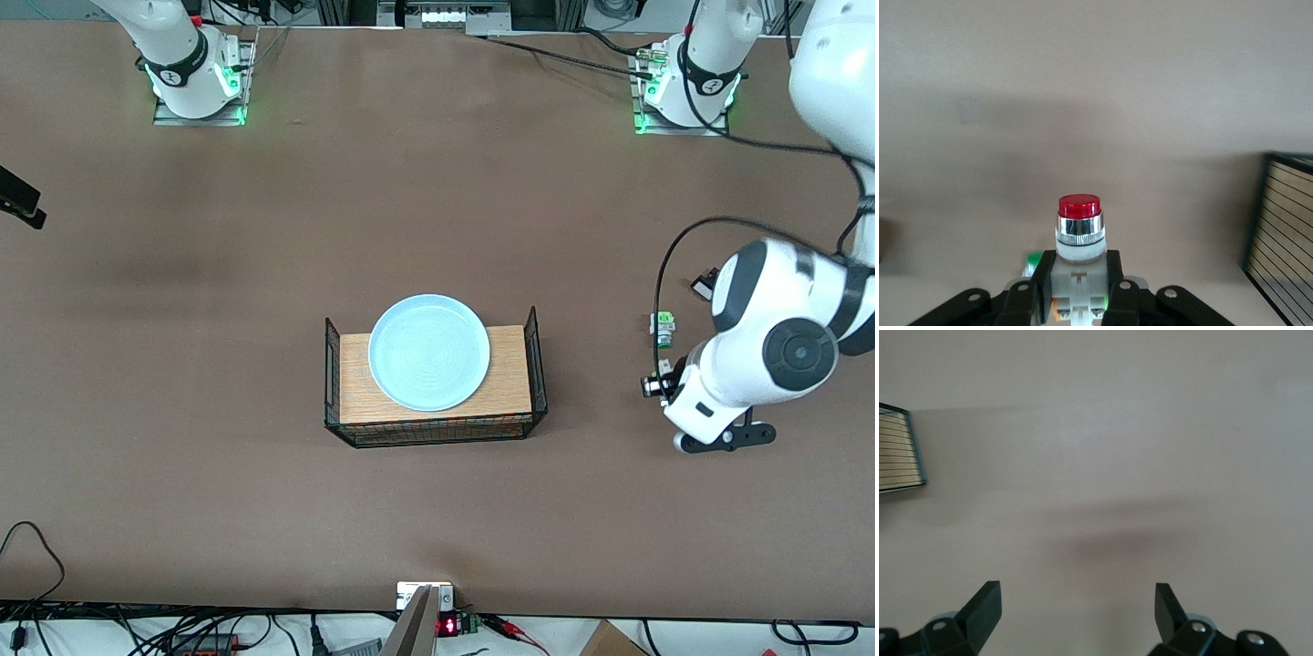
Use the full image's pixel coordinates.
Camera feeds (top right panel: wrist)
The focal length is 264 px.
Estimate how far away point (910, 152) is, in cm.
31.0
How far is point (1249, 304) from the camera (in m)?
0.355
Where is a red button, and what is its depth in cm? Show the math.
Position in the image: (1080, 216)
Edges: (1059, 206), (1100, 206)
Apparent span = 1100 - 1059 = 41 px
Actual span ≈ 2.3 cm
Distance from the camera = focal length * actual span / apparent span = 264 * 2.3 / 41 = 14.8 cm
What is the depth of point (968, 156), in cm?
31.0
